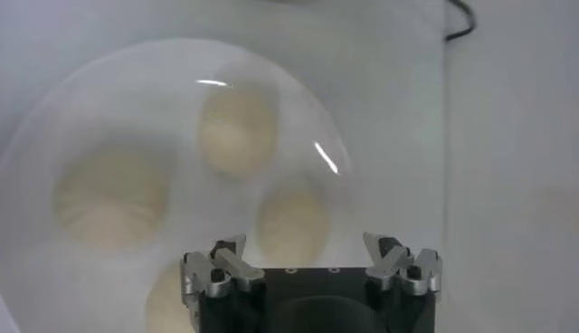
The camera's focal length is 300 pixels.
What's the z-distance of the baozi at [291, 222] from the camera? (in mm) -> 326 millimeters
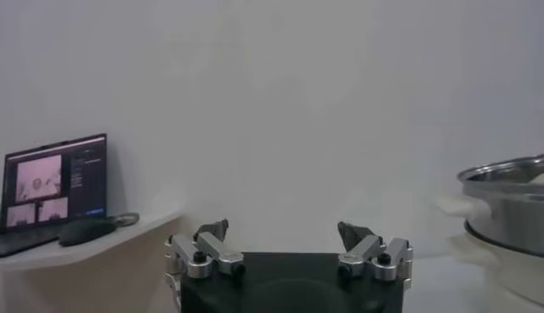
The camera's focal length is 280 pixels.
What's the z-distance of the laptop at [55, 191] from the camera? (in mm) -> 834 millimeters
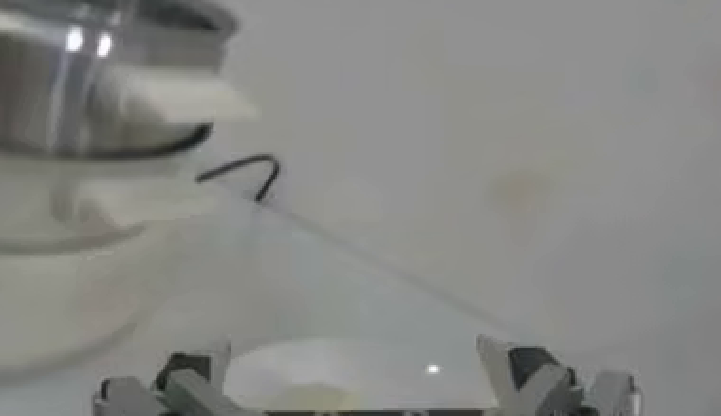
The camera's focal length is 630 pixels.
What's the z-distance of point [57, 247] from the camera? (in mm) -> 332 millimeters
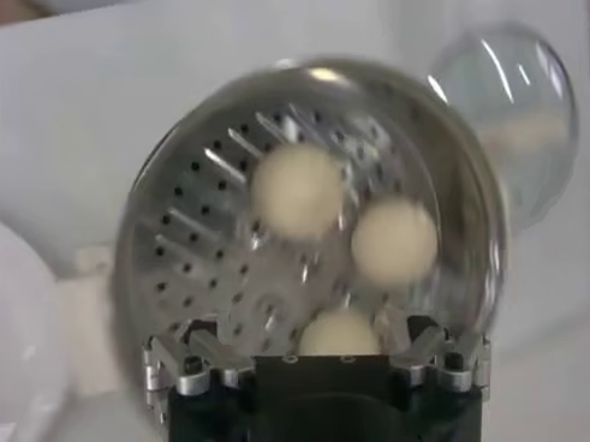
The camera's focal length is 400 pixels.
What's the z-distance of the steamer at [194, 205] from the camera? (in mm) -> 300 millimeters
